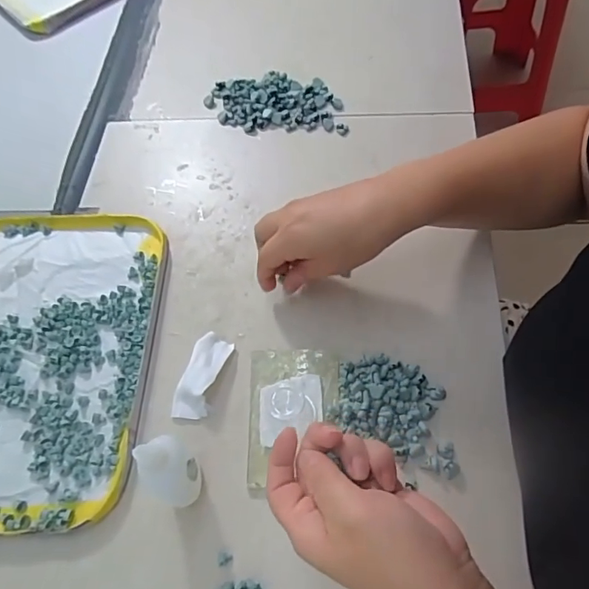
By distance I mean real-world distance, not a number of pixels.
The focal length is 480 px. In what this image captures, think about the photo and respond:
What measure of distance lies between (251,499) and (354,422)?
0.303 feet

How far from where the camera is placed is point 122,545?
0.34m

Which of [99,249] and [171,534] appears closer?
[171,534]

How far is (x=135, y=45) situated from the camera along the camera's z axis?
2.082 feet

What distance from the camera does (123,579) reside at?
1.090ft

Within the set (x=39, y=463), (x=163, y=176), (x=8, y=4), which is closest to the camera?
(x=39, y=463)

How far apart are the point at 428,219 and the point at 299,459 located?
0.19 m

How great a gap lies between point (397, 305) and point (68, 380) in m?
0.28

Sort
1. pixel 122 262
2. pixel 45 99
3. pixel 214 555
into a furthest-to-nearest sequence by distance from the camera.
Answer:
pixel 45 99
pixel 122 262
pixel 214 555

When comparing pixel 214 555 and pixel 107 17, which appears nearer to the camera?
pixel 214 555

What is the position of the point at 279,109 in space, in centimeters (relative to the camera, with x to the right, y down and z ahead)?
(-1.2, -19.7, 53.9)

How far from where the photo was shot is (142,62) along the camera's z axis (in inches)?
24.38

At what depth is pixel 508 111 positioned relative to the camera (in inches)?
57.91

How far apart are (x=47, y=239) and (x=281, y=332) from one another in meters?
0.25

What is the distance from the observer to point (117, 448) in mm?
371

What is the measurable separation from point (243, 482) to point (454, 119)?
41.8cm

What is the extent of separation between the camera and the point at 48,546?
0.35 meters

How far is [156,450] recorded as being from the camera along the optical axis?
0.30m

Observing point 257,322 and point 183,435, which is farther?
point 257,322

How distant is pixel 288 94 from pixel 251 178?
0.385ft

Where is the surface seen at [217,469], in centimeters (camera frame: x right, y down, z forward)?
(-5.5, 13.2, 35.9)

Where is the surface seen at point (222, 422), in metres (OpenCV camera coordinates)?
(-0.053, 0.101, 0.376)

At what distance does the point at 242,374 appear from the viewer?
39.3cm
